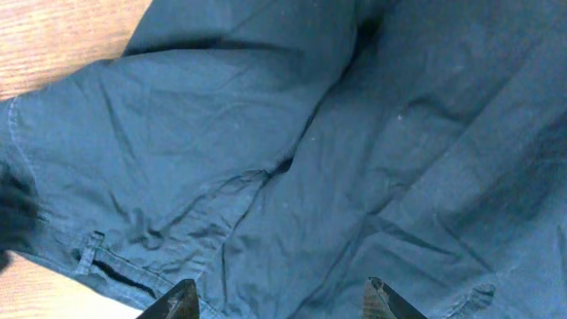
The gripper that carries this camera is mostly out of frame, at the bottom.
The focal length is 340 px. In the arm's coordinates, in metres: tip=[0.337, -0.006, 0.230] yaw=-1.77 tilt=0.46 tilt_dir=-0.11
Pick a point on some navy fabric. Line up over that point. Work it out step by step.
Navy fabric: pixel (313, 145)
Spot straight below the gripper: (290, 226)
Error right in the image ≈ 0.022 m
Error up in the image ≈ 0.080 m
Image right, in the arm's axes = (cos(yaw), sin(yaw)) = (cos(-1.77), sin(-1.77)) = (-0.198, -0.980)
Image up, in the arm's axes = (-sin(yaw), cos(yaw)) = (0.980, -0.198)
Move = error right · image right + error up · image up = 0.022 · (-0.198, -0.980) + 0.080 · (0.980, -0.198) = (0.074, -0.037) m
New position = tip + move = (0.337, -0.006) + (0.074, -0.037) = (0.411, -0.043) m
Distance to move = √(0.074² + (-0.037)²) = 0.083 m
Already lined up (within 0.02 m)? 0.083 ≥ 0.02, so no
